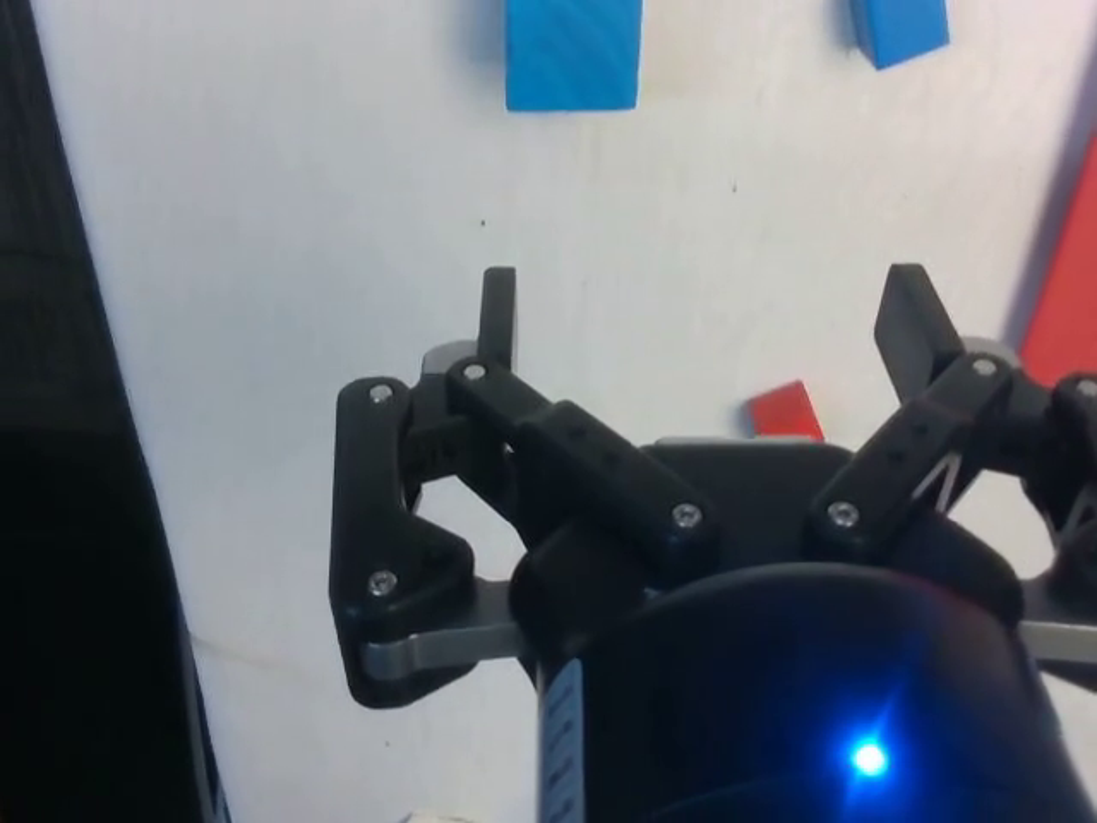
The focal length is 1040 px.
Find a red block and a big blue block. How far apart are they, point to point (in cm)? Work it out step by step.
Red block: pixel (787, 414), depth ≈ 53.0 cm
Big blue block: pixel (575, 52), depth ≈ 38.2 cm
Gap in the image plane ≈ 17.1 cm
Depth gap = 53.0 - 38.2 = 14.8 cm
Total distance = √(gap in the image plane² + depth gap²) = √(17.1² + 14.8²) = 22.6 cm
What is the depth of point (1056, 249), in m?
0.487
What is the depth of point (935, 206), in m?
0.477
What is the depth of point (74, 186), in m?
0.471
